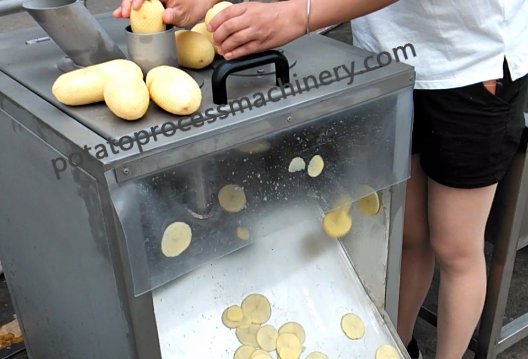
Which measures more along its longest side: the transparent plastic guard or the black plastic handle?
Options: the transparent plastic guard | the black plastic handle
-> the transparent plastic guard
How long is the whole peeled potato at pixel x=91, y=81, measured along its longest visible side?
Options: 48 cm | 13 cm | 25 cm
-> 13 cm
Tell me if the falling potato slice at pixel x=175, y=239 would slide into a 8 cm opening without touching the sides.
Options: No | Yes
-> Yes
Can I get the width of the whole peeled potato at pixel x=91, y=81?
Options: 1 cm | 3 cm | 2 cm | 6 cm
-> 6 cm
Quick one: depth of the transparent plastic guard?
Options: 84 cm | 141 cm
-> 141 cm
